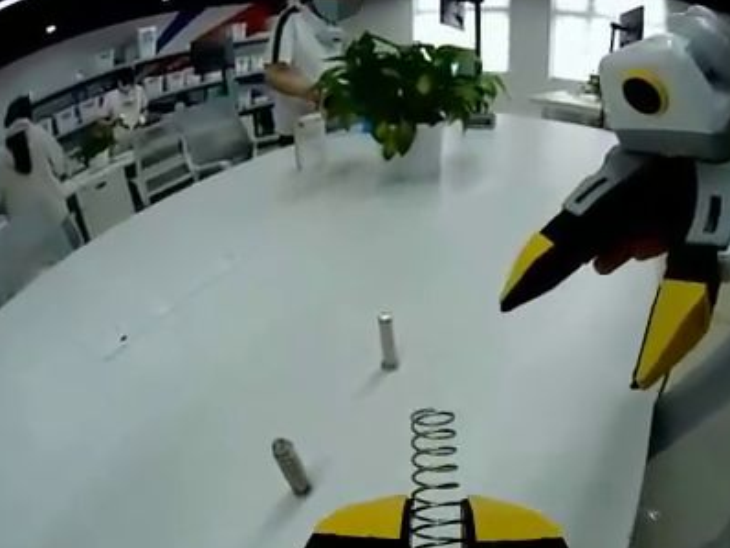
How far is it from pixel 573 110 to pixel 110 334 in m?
3.347

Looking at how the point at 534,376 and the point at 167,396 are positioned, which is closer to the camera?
the point at 534,376

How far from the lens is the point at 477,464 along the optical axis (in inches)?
9.86

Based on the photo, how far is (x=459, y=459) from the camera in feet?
0.846

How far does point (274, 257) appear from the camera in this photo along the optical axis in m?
0.581

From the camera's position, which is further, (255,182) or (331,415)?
(255,182)

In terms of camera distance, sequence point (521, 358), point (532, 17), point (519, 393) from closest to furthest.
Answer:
point (519, 393) → point (521, 358) → point (532, 17)

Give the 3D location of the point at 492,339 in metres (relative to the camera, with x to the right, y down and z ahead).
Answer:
(0.126, 0.065, 0.366)

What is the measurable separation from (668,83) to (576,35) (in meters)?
5.475

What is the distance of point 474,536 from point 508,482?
19.6 centimetres

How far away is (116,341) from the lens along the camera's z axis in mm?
452

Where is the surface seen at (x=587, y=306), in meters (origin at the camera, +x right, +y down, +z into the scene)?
(0.254, 0.034, 0.392)

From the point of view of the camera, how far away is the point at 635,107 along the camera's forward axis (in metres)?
0.152

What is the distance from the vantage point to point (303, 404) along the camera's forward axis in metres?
0.327

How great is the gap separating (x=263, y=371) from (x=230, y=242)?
1.163ft

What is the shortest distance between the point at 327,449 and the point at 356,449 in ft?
0.078

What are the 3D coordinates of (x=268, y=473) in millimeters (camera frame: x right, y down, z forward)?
(-81, 151, 268)

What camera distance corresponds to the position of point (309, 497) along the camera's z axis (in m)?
0.247

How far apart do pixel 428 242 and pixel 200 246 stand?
40.8cm

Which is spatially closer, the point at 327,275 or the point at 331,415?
the point at 331,415

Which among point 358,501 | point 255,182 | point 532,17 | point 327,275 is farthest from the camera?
point 532,17

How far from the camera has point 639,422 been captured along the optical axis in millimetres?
248

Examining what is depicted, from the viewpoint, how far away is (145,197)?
2.573 meters
